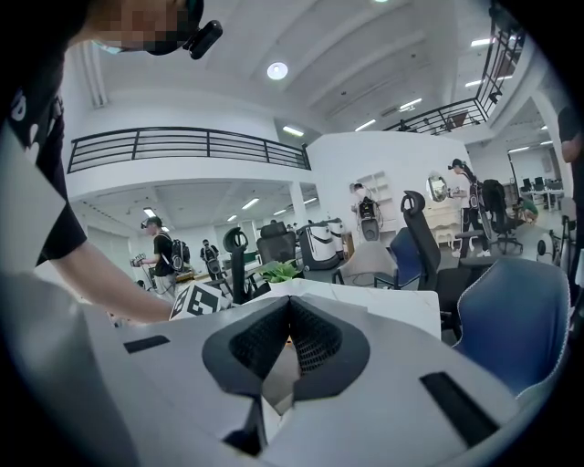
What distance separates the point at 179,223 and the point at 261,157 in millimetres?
4467

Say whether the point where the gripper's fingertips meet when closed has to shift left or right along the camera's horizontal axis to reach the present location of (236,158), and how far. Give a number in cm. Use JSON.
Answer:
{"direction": "left", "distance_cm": 129.7}

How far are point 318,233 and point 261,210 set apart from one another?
13.258 feet

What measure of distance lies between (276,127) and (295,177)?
2.436 m

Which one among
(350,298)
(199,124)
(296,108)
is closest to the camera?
(350,298)

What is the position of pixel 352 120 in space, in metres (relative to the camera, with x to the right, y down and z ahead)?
(2.747, -5.009, 5.012)

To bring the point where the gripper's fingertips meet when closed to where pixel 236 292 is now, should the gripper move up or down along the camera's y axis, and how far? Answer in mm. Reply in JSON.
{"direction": "down", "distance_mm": 369}

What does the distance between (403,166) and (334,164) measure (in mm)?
1766

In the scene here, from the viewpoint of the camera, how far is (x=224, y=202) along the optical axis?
4400 mm

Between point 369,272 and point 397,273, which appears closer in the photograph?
point 397,273

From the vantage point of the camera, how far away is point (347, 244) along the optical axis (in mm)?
3092

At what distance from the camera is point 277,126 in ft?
14.003

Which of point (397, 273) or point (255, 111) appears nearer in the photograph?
point (397, 273)

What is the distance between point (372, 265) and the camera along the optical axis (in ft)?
3.504

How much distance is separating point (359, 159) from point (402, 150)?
101.2cm

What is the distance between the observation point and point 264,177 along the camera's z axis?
10.157 feet

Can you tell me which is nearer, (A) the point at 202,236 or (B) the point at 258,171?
(B) the point at 258,171

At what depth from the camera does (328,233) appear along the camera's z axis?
3.021 m

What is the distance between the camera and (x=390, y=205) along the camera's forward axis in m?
2.607

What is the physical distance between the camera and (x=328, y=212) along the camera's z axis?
12.658 feet

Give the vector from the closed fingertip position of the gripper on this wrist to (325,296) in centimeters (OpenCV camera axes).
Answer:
(14.8, 23.5, 44.4)

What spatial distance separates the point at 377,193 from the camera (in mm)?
2770

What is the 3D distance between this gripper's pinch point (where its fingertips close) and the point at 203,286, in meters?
0.196

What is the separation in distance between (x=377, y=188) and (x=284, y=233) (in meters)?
2.464

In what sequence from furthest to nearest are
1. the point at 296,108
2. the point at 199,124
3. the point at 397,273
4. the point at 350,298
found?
1. the point at 296,108
2. the point at 199,124
3. the point at 397,273
4. the point at 350,298

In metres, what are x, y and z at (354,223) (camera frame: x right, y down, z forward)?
(1.559, -0.182, 3.286)

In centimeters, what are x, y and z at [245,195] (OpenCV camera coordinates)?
(-158.5, -117.6, 446.2)
